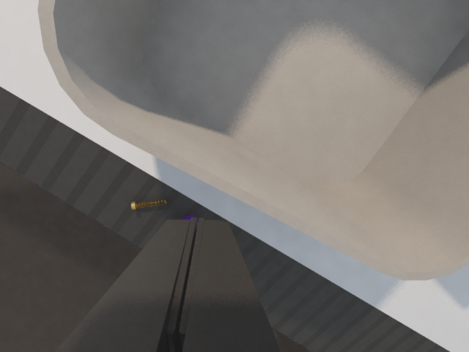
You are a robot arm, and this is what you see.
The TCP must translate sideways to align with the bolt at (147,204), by 3.5 cm left.
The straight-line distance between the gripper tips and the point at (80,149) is 9.1 cm.
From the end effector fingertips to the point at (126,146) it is 7.6 cm.
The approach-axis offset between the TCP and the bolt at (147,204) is 5.4 cm.
